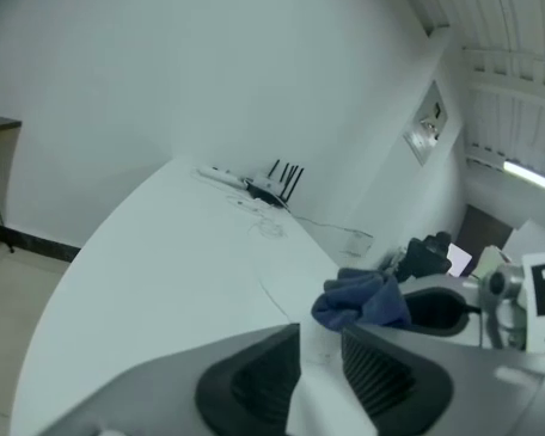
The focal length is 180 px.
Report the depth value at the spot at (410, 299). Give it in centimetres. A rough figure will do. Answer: 12 centimetres.
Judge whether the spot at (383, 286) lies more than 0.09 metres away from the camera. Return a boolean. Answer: True
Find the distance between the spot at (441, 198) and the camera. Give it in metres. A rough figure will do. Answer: 1.80 metres.
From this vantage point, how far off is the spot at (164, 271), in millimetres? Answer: 261 millimetres.
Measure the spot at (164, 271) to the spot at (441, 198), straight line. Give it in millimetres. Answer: 2912 millimetres.
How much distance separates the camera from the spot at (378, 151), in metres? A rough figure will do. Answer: 1.10 metres.
